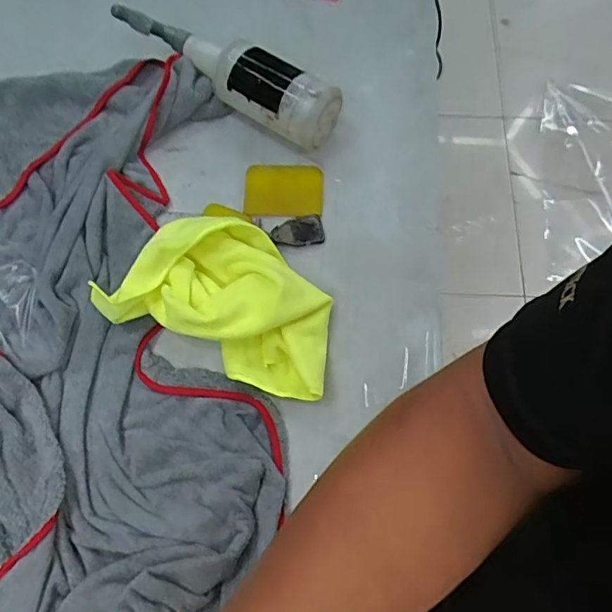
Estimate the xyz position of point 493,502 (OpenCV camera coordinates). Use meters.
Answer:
(0.096, 0.100, 0.270)

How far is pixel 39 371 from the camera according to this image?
23.72 inches

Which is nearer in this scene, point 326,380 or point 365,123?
point 326,380

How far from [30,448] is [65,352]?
10.9 centimetres

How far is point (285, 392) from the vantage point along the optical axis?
58.9 cm

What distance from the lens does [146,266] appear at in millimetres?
612

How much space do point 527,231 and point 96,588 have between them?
1241mm

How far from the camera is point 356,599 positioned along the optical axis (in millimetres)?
242

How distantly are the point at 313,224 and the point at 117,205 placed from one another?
0.254m

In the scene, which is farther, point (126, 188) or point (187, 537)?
point (126, 188)

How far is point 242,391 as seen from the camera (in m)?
0.595

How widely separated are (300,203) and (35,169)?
0.364m

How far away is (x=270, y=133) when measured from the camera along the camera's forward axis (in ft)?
2.393

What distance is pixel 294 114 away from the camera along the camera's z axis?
686mm

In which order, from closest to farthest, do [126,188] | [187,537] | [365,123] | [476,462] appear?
1. [476,462]
2. [187,537]
3. [126,188]
4. [365,123]

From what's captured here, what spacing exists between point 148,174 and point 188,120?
106 mm

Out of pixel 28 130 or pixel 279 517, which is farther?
pixel 28 130

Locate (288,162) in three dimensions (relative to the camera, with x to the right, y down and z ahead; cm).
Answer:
(-2.4, -19.9, 73.2)

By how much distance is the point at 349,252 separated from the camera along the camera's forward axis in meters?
0.663

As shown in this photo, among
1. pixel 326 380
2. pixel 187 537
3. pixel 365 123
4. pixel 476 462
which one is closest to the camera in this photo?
pixel 476 462

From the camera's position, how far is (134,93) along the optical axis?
77.3 cm

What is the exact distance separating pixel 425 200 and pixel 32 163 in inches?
37.48

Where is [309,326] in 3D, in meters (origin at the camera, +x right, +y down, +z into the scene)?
(0.004, 0.023, 0.602)
